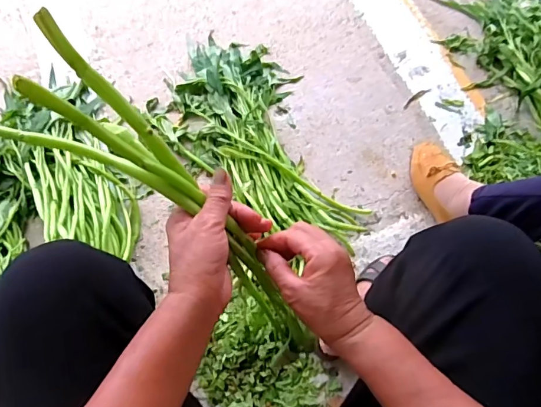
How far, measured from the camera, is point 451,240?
451 mm

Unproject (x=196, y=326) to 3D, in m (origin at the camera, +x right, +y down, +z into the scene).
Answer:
(-0.056, 0.093, 0.330)

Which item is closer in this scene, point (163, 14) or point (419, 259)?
point (419, 259)

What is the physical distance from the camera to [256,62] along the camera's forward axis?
97.3 cm

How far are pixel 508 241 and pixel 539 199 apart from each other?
31.0 centimetres

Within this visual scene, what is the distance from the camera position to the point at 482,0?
41.71 inches

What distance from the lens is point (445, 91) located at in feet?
3.211

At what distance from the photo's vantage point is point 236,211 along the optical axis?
0.401 metres

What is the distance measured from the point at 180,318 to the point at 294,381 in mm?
509

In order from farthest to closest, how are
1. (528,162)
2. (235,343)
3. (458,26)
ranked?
1. (458,26)
2. (528,162)
3. (235,343)

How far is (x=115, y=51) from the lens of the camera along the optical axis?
1.004m

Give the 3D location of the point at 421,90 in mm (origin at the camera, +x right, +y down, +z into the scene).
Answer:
(333, -250, 984)

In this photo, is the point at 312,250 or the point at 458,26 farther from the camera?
the point at 458,26

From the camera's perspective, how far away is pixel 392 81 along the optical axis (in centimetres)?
99.2

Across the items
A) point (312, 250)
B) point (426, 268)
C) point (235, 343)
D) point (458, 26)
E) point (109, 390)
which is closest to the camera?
point (109, 390)

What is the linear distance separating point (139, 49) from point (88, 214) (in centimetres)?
45.1

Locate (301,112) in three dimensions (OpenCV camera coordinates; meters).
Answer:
(0.068, -0.197, 0.958)

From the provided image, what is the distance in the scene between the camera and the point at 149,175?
0.350 meters

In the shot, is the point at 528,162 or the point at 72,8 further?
the point at 72,8

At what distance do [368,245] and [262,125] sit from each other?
322 mm

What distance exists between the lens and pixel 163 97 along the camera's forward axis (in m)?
0.956

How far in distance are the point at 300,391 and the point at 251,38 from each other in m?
0.774

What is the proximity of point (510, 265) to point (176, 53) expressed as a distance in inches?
33.15
